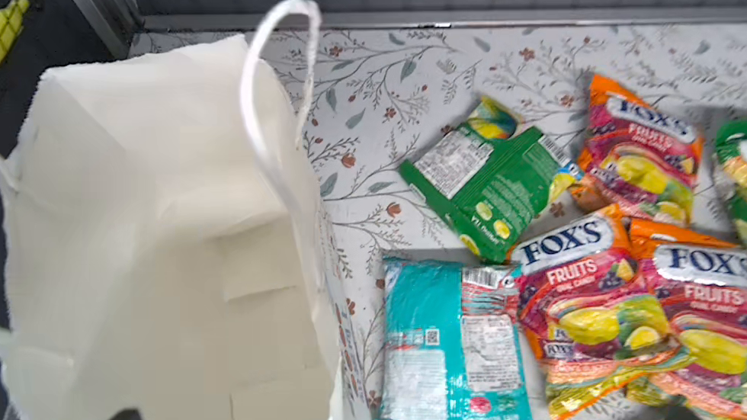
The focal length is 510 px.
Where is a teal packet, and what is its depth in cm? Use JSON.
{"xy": [453, 345], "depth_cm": 43.5}
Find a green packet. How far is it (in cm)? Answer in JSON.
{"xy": [493, 171], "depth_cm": 52.2}
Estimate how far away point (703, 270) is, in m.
0.471
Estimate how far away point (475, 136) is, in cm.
54.6
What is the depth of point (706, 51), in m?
0.636
